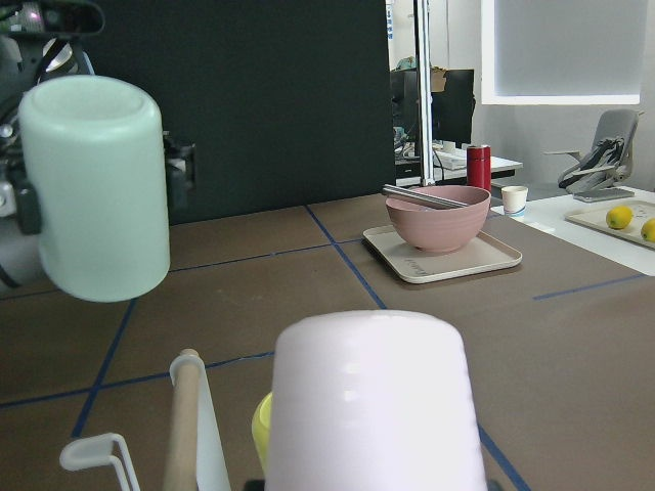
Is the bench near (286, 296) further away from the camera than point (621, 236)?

no

